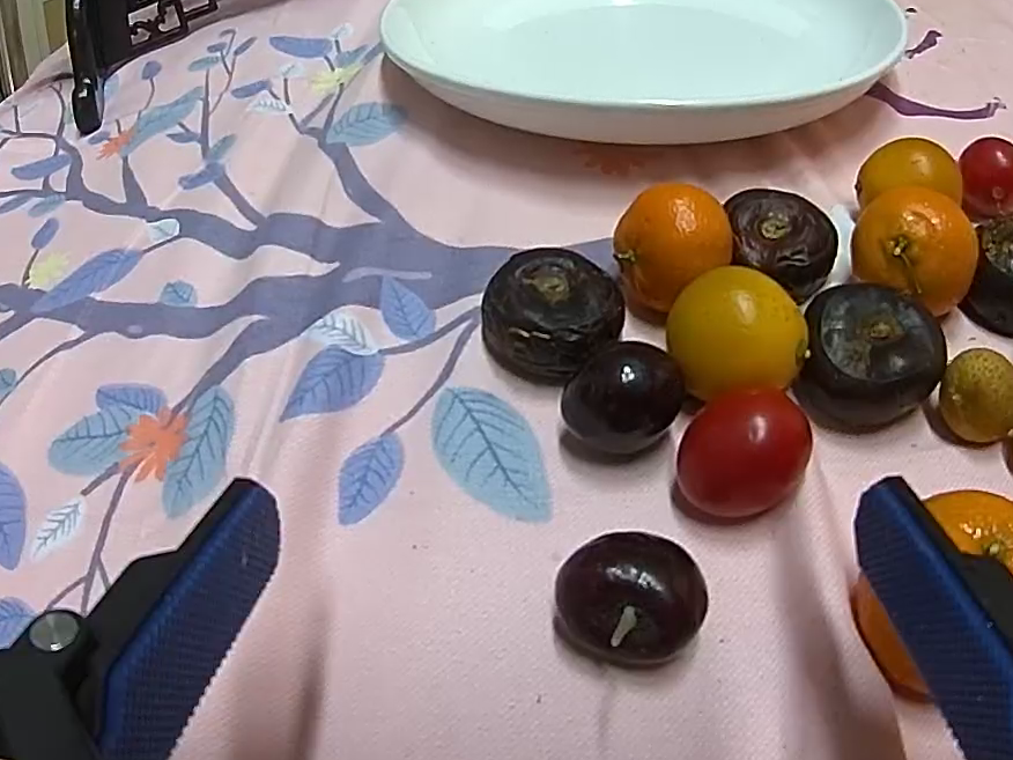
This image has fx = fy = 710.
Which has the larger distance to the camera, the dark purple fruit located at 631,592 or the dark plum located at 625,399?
The dark plum.
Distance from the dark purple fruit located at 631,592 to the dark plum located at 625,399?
About 50 millimetres.
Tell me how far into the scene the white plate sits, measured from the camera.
About 358 millimetres.
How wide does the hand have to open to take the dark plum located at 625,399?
About 29 millimetres.
